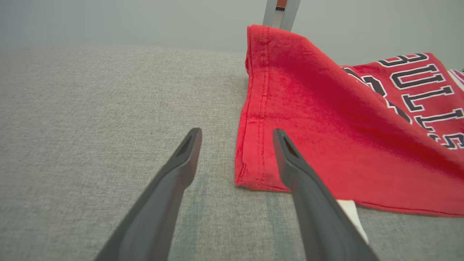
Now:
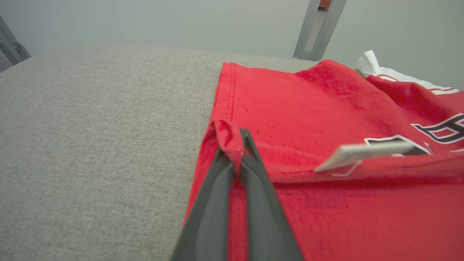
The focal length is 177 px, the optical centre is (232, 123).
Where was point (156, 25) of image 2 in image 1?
[116, 25]
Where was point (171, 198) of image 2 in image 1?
[129, 175]
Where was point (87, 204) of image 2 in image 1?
[44, 189]
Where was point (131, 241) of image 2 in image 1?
[89, 216]
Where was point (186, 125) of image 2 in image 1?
[144, 113]
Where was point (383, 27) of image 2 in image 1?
[332, 25]
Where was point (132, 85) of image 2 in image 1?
[89, 80]
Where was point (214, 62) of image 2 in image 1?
[173, 57]
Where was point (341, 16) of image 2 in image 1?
[295, 15]
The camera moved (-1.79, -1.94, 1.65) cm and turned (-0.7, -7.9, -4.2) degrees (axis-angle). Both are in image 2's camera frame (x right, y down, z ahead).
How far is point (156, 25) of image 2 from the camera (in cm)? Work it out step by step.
Match in image 1: (116, 25)
Lens distortion: small
Without the rotation = (116, 25) rotated by (0.7, 7.9, 4.2) degrees = (154, 23)
Parallax in x = 154 - 156 = -2 px, too small to triangulate
Estimated depth ≈ 53.6 cm
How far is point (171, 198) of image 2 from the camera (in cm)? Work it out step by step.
Match in image 1: (129, 175)
Lens distortion: small
Without the rotation = (129, 175) rotated by (0.7, 7.9, 4.2) degrees = (157, 163)
Parallax in y = 163 - 198 = -35 px
Pixels from centre = 163 - 123 = 40 px
Depth = (focal length · move down - pixels from centre · move ahead) / parallax = (177 · (-1.94) - 40 · 1.65) / (-35) = (-343.38 - 66) / (-35) = -409.38 / (-35) = 11.7 cm
